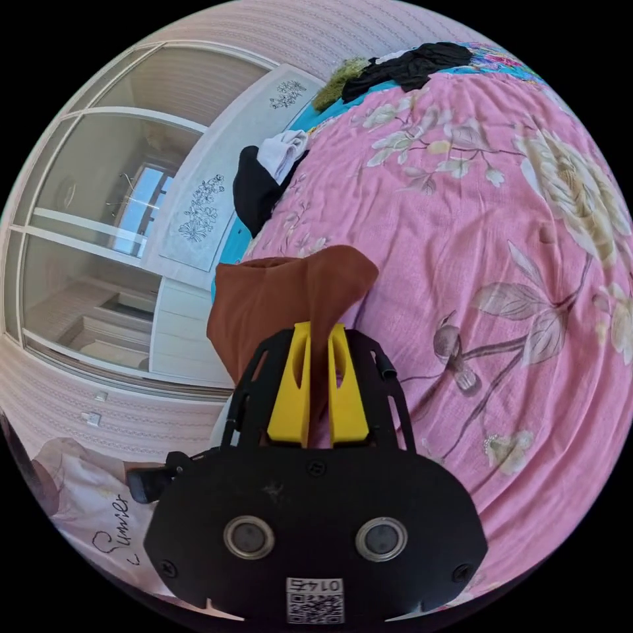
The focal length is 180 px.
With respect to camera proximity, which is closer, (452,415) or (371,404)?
(371,404)

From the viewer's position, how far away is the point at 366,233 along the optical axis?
0.221m

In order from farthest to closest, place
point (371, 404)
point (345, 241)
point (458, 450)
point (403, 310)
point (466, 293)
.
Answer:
1. point (345, 241)
2. point (403, 310)
3. point (466, 293)
4. point (458, 450)
5. point (371, 404)

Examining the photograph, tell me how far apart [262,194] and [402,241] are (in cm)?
47.7

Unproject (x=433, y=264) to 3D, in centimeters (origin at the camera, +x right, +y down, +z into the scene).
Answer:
(11.2, -5.6, 15.3)

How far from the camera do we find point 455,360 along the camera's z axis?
121 mm

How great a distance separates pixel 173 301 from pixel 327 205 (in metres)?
1.429

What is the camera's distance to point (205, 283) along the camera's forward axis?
1123 millimetres

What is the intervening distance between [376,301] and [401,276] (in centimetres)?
3.7

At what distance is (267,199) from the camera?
0.478m

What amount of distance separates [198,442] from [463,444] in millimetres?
1862

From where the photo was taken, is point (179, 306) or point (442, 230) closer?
point (442, 230)

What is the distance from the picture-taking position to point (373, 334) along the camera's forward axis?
0.183 metres

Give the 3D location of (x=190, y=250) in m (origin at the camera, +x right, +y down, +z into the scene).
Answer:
(-0.844, -0.475, 0.993)

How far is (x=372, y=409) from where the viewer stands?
66 millimetres

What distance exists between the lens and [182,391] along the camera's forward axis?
140.4 cm

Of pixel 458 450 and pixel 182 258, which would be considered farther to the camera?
pixel 182 258

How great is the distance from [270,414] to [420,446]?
0.443ft

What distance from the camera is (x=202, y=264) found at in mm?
1067

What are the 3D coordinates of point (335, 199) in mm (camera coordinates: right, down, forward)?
(32, -221, 289)

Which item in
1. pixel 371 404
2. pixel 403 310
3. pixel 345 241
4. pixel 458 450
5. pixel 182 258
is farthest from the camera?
pixel 182 258

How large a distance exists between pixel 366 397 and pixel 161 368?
189.8cm

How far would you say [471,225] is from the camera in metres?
0.126
